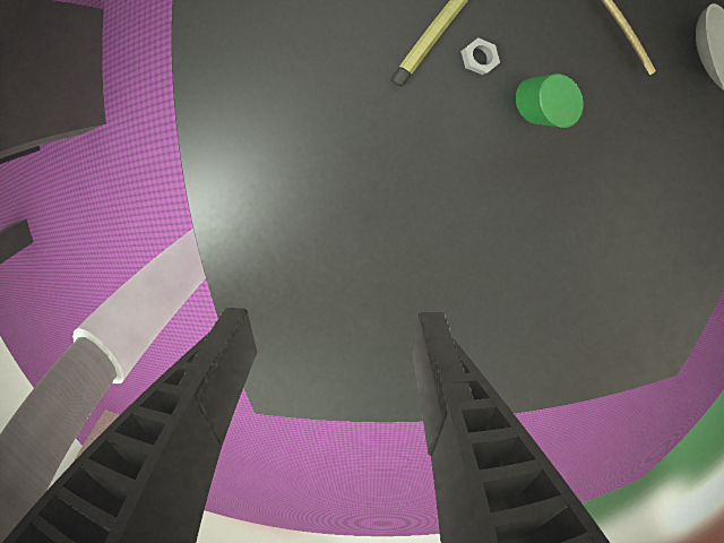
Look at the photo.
[request] lateral offset of pixel [540, 88] from the gripper fingers?
[reply] Just about 4.1 inches right.
[request] To line the tool tip up with the cylinder at [550, 101], do you move up or down in the image?
[reply] Up in the wrist-cam view.
[request] Tell the distance of the fingers tips to the pencil at [427, 41].
[reply] The pencil at [427, 41] is 6.4 inches away.
[request] Sideways adjustment for the cylinder at [550, 101]?
[reply] Roughly 4.3 inches right for the cylinder at [550, 101].
[request] to point at the nut at [487, 50] how must the gripper move in left right and up down
[reply] Shift it 3.2 inches right and 4.5 inches up.
[request] Would moving the gripper 1.8 inches in its pointing direction leave it still before the cylinder at [550, 101]? True or false?
[reply] True
